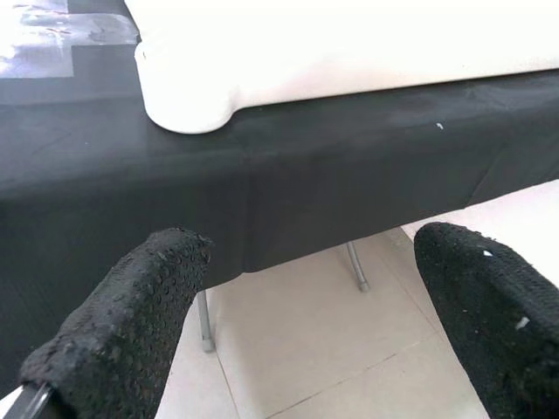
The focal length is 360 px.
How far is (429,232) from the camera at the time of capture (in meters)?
0.10

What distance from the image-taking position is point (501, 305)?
6.6 cm

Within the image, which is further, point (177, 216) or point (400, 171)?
point (400, 171)

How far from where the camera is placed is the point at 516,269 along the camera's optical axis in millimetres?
70

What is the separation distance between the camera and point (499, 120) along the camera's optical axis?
0.32 metres

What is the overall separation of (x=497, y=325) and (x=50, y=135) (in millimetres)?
225

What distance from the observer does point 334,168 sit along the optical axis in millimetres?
264

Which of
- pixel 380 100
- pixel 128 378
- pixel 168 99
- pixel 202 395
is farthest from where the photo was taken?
pixel 202 395

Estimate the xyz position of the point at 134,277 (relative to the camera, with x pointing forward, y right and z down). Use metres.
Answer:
(0.068, -0.029, 0.013)

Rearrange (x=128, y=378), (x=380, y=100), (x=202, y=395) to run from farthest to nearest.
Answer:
(x=202, y=395), (x=380, y=100), (x=128, y=378)

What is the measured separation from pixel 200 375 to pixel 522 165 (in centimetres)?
76.6

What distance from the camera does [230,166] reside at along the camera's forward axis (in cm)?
22.5

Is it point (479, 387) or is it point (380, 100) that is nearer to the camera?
point (479, 387)

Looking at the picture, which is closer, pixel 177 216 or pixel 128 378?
pixel 128 378

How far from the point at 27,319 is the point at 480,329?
0.26 metres

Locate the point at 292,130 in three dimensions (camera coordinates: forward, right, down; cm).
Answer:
(24.3, 0.6, -5.4)

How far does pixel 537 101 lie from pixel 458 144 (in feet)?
0.35

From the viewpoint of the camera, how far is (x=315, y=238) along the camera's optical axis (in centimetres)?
31.3

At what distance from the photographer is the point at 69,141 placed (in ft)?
0.65

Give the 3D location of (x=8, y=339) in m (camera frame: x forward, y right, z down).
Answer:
(0.224, -0.175, 0.082)

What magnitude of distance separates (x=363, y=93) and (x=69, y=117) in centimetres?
21.9

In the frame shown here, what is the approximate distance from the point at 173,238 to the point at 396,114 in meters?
0.24

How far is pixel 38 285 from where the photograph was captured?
212mm
